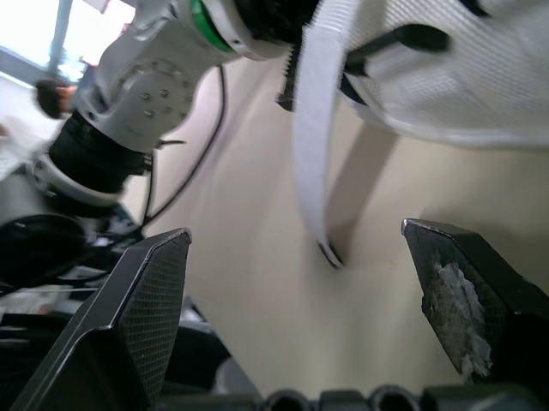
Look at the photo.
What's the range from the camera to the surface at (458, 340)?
72 mm from the camera.
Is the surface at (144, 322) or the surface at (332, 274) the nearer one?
The surface at (144, 322) sits closer.
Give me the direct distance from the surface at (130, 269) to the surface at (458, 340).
Estimated: 73 mm.
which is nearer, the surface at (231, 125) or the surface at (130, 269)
The surface at (130, 269) is nearer.
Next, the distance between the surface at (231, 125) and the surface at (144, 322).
Best guess: 223 mm.
